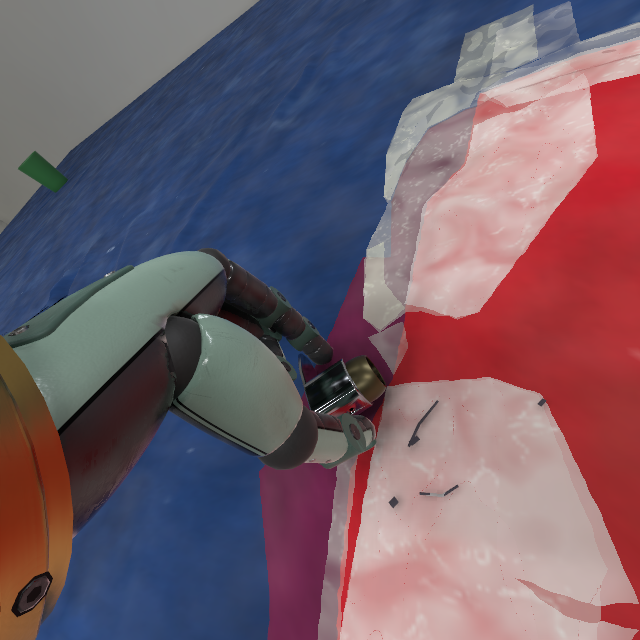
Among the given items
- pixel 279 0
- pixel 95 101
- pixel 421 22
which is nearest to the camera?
pixel 421 22

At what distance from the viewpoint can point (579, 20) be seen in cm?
22.0

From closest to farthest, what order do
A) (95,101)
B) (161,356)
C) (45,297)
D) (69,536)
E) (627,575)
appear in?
(69,536), (161,356), (627,575), (45,297), (95,101)

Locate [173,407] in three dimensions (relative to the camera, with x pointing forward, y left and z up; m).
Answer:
(0.077, 0.032, -0.019)

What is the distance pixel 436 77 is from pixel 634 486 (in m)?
0.29

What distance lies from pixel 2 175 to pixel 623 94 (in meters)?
2.52

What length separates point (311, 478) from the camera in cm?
15.5

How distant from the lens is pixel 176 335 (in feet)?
0.24

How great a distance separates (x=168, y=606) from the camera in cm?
16.2

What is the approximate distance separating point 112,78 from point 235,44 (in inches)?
28.90

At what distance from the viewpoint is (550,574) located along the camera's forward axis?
0.324ft

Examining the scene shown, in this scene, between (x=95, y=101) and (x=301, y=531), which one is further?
(x=95, y=101)

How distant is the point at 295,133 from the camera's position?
0.36 metres

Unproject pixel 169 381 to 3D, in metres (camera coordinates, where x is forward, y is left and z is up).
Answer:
(0.068, 0.029, -0.012)

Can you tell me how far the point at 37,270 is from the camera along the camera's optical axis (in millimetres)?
662

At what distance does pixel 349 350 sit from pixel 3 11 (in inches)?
66.78

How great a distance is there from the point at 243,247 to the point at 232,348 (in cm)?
23.2

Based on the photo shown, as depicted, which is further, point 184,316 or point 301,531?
point 301,531

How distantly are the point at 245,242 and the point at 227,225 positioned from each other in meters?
0.05

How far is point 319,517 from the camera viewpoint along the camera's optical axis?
14.4 centimetres

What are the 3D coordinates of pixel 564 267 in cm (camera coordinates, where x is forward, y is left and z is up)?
(14.1, -9.9, 2.1)

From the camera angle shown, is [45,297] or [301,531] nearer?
[301,531]

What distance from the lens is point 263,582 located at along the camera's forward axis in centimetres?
14.5
